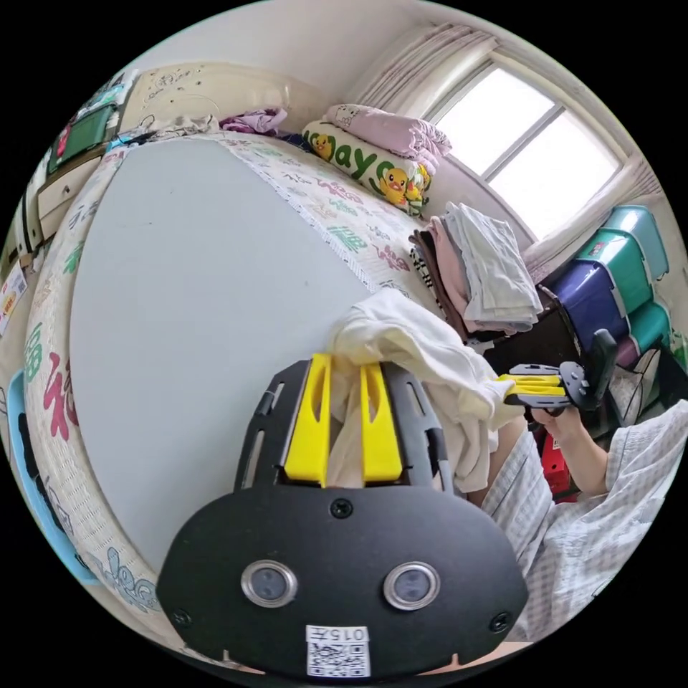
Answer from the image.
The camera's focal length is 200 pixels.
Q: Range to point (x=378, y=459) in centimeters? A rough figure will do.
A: roughly 6 cm
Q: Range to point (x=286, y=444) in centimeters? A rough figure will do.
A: roughly 7 cm
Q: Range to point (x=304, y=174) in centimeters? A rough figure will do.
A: roughly 53 cm
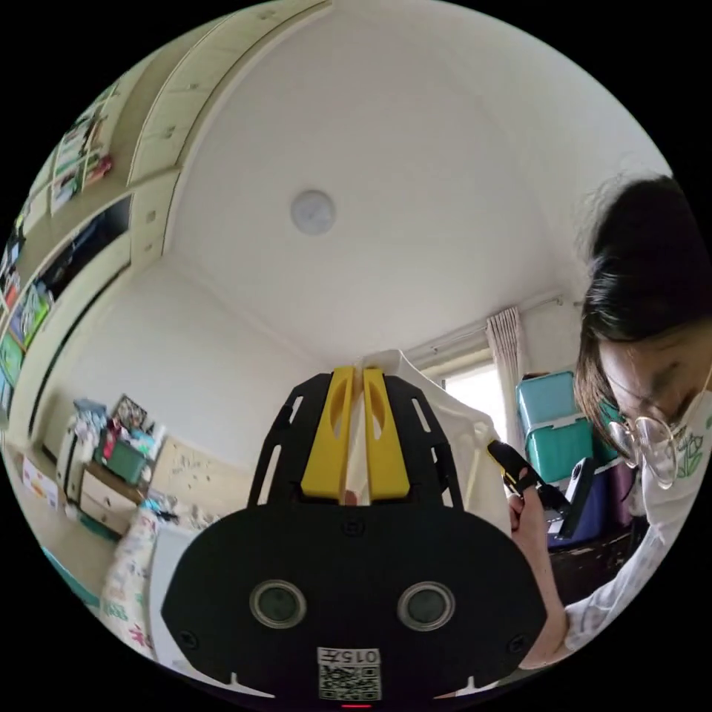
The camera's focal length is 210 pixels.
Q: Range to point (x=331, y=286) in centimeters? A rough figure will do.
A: roughly 203 cm
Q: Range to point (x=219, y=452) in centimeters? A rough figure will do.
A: roughly 168 cm
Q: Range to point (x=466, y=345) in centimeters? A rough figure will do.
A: roughly 230 cm
